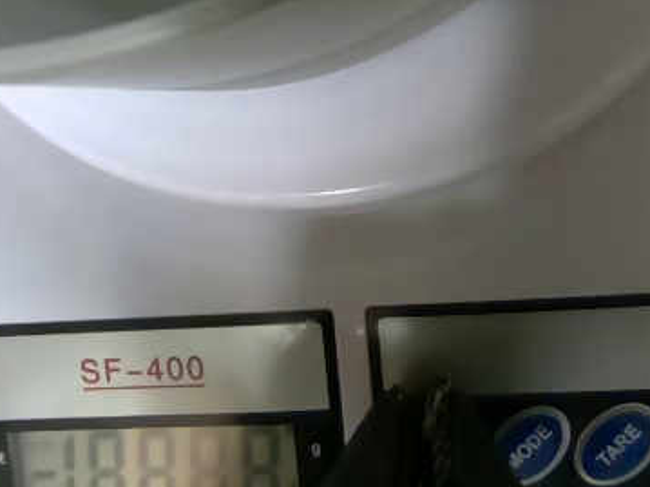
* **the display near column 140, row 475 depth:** 11.1 cm
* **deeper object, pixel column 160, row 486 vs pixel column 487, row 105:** pixel column 160, row 486
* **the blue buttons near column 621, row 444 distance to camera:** 8.8 cm
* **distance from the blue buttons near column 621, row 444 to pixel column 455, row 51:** 6.7 cm
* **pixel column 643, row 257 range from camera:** 8.5 cm
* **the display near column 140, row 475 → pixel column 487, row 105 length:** 8.7 cm
